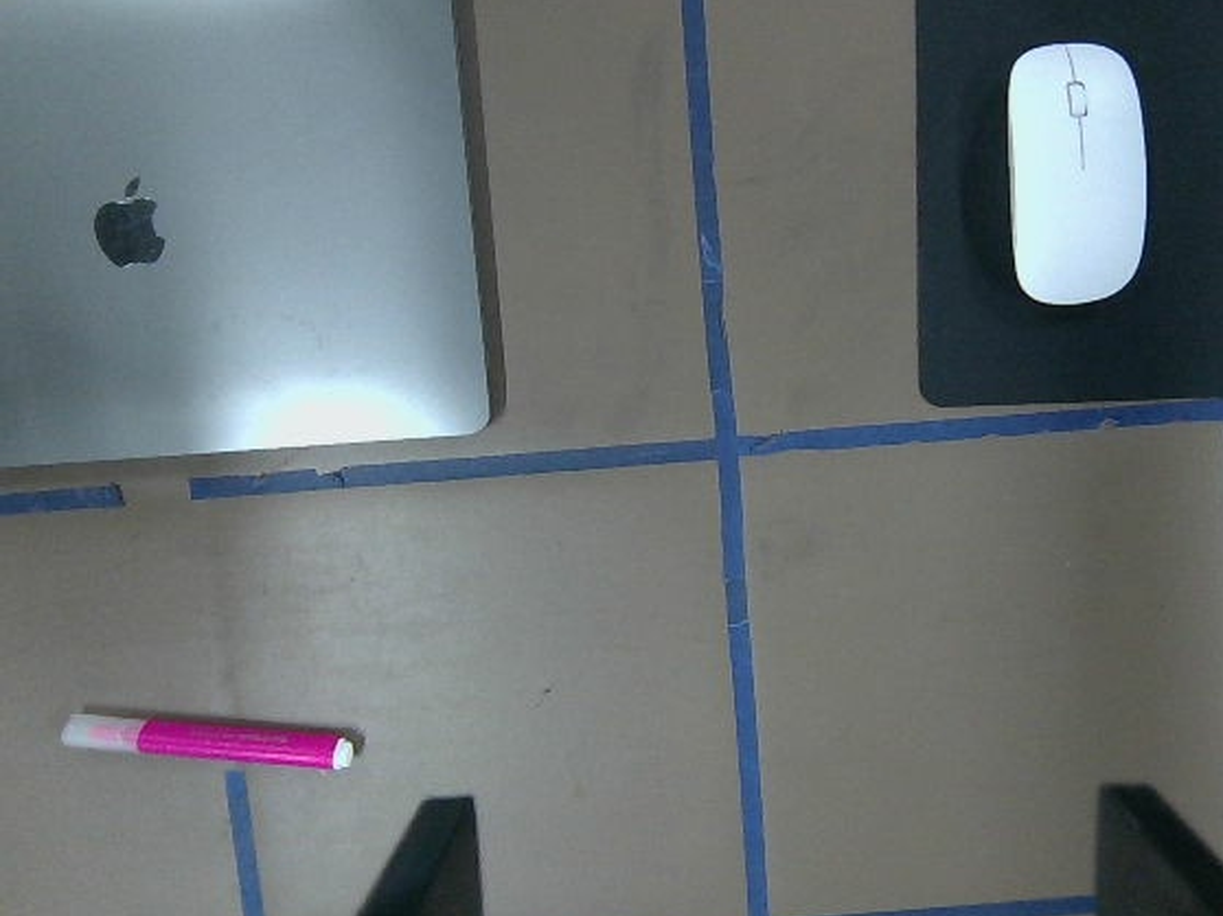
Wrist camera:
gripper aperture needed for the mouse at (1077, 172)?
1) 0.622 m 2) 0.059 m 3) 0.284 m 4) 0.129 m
2
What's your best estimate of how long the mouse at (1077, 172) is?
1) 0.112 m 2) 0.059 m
1
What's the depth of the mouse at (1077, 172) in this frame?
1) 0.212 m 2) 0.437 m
2
